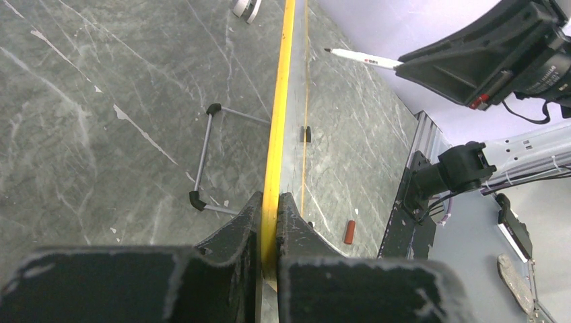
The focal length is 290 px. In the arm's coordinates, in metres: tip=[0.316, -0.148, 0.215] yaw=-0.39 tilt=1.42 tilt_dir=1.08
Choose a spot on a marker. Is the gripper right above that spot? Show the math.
Marker: at (385, 63)
Going straight down, the gripper lands at: (168, 259)
Error right in the image ≈ 0.141 m
Error up in the image ≈ 0.188 m
Image right, in the arm's axes = (cos(yaw), sin(yaw)) = (cos(-0.39), sin(-0.39)) = (0.925, -0.380)
Image up, in the arm's axes = (-sin(yaw), cos(yaw)) = (0.380, 0.925)
Move = error right × image right + error up × image up = 0.141 × (0.925, -0.380) + 0.188 × (0.380, 0.925) = (0.202, 0.120) m
New position = tip + move = (0.316, -0.148) + (0.202, 0.120) = (0.518, -0.028) m
Distance to move = √(0.202² + 0.120²) = 0.235 m
Lined up (within 0.02 m)? 0.235 ≥ 0.02, so no
